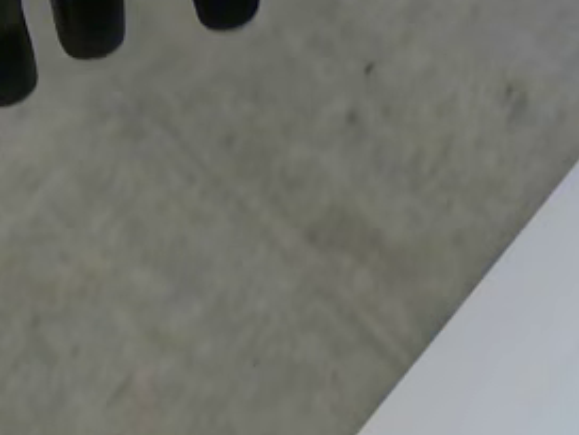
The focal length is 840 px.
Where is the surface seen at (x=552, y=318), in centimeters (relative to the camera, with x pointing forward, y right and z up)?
(49.6, 15.4, -6.0)

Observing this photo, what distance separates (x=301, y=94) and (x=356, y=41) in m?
0.061

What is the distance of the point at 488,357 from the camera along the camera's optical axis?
0.520 meters

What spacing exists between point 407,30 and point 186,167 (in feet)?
0.665

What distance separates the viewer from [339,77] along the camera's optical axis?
62.2cm

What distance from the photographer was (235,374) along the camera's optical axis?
556 millimetres

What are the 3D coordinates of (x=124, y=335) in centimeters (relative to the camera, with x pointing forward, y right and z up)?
(53.4, -10.7, -7.7)

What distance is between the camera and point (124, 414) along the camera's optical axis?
0.525 meters

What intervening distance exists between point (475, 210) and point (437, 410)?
7.25 inches

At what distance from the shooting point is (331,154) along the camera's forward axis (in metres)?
0.609

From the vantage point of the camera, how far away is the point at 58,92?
549 millimetres

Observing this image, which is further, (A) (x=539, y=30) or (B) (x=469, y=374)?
(A) (x=539, y=30)

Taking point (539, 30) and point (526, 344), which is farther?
point (539, 30)

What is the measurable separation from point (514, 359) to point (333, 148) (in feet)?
0.666

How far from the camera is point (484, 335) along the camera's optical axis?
54.8 cm

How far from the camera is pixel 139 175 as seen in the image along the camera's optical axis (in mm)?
558

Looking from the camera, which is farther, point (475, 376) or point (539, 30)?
point (539, 30)

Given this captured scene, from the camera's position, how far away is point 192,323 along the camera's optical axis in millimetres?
552

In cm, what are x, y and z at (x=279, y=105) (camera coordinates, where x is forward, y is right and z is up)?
(60.2, -0.7, 7.6)

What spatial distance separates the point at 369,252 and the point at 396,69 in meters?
0.138

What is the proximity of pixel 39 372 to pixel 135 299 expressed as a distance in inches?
3.03
